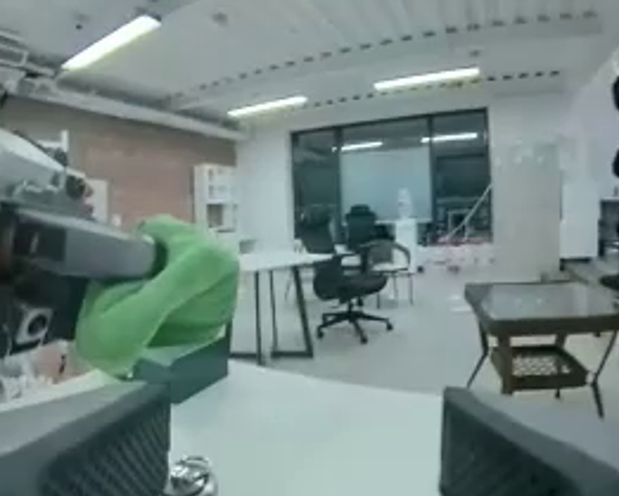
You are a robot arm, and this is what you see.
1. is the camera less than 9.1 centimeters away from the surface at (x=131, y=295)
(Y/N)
N
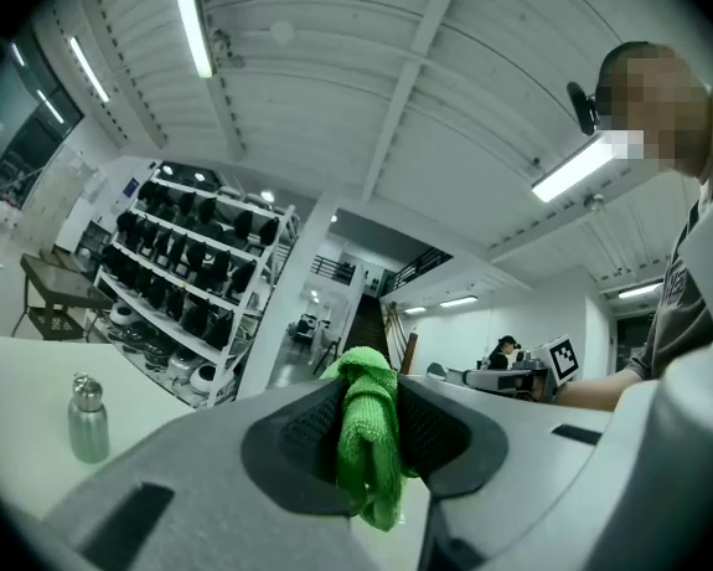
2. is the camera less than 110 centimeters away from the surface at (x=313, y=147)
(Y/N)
N
